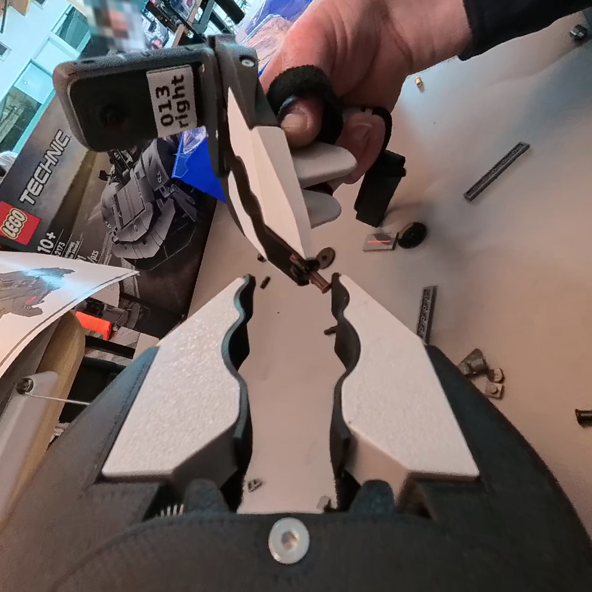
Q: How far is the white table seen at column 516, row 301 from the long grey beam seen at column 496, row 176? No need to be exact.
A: 0.10 m.
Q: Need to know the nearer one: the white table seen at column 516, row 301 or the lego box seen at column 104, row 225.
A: The white table.
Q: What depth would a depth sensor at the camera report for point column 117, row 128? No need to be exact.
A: 0.21 m.
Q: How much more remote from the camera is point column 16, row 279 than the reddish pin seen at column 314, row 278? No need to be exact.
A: 0.15 m.
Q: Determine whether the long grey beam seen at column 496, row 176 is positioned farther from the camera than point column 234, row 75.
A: Yes.
